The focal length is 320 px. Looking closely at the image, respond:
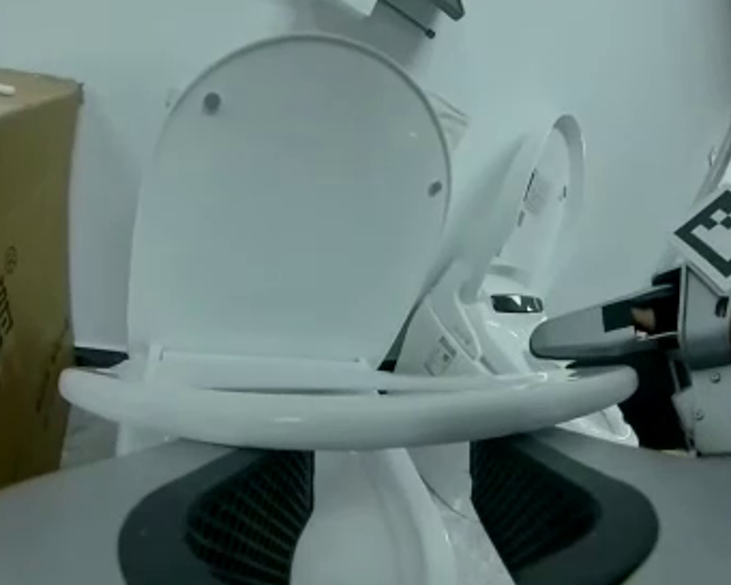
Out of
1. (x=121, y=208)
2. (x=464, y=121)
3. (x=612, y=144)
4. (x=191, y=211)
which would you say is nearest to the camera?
(x=191, y=211)

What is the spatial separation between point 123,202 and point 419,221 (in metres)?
0.531

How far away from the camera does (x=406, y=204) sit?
0.385 metres

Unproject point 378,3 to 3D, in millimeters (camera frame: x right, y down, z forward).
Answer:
(16, -520, 450)

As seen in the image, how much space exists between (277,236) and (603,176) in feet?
4.097

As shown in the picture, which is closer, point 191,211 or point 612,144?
point 191,211

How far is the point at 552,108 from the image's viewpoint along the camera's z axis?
0.724m

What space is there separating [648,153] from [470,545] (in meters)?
1.630

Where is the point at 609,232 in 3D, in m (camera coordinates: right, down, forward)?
(1.142, -0.259, 1.263)

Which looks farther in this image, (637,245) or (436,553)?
(637,245)

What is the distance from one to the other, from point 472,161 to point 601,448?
0.795 meters

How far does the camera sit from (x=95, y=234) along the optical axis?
1.700 ft

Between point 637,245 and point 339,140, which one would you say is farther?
point 637,245

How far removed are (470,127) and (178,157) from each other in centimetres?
65.6

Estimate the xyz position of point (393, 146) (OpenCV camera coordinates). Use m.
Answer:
(0.030, -0.164, 0.339)

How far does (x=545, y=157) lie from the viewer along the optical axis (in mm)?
742

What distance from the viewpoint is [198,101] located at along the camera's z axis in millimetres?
243

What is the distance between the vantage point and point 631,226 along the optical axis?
134.1cm

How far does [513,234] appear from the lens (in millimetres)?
784

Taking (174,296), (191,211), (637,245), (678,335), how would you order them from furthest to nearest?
(637,245)
(174,296)
(191,211)
(678,335)

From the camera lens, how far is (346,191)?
347 mm

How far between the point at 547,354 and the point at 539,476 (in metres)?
0.160

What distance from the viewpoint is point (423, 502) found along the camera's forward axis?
0.364 m
